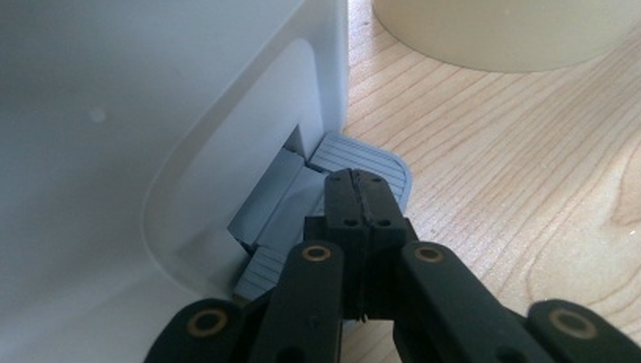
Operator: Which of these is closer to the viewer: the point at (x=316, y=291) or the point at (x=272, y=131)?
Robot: the point at (x=316, y=291)
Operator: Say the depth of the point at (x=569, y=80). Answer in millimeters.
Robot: 148 mm
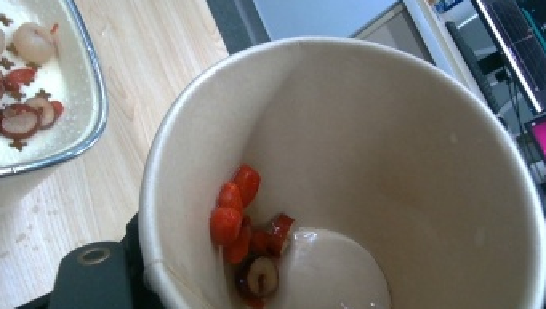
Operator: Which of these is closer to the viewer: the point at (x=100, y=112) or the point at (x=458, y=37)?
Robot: the point at (x=100, y=112)
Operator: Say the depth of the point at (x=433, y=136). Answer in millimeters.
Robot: 92 mm
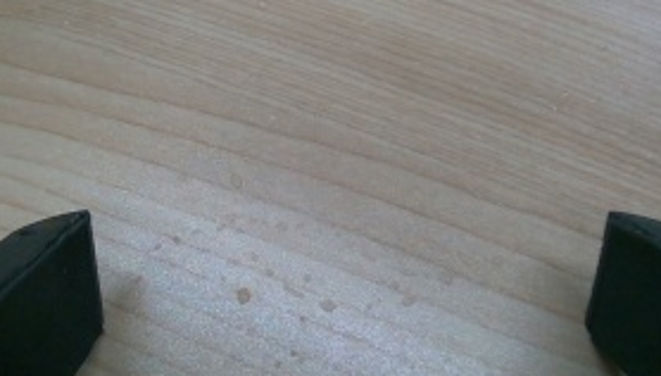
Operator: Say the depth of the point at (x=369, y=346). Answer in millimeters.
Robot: 96 mm
